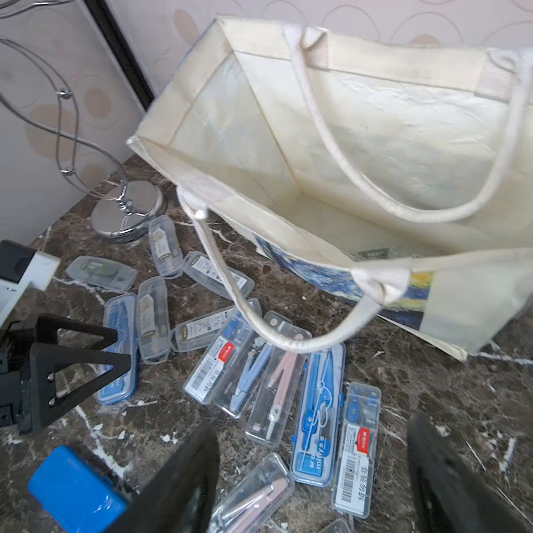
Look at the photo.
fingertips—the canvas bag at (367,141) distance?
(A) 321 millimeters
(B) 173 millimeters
A
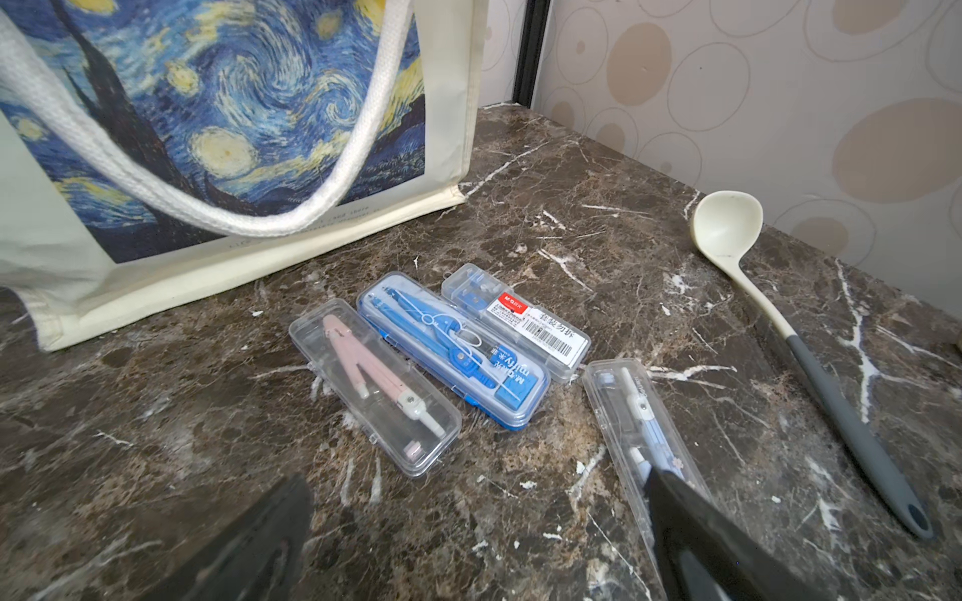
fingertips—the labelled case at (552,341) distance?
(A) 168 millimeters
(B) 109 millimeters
A
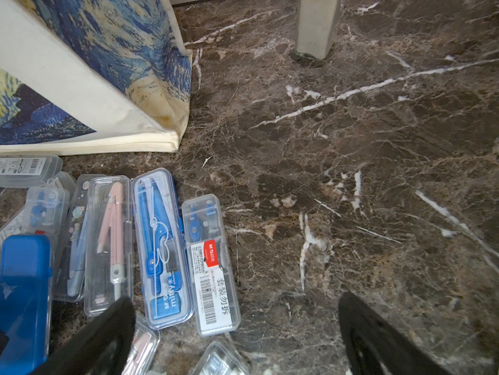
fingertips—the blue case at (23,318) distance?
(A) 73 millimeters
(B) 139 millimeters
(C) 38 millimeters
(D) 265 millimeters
D
